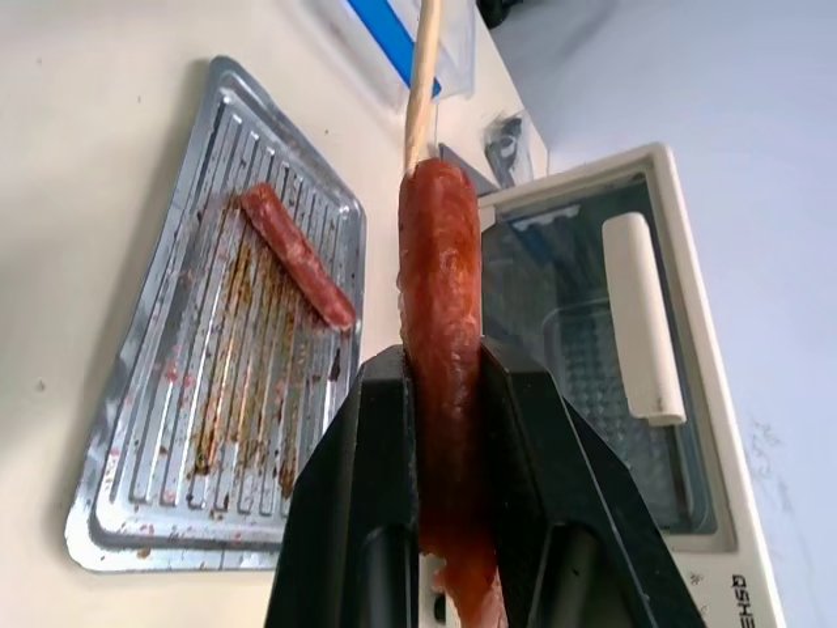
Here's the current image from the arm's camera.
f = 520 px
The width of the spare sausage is 1.8cm.
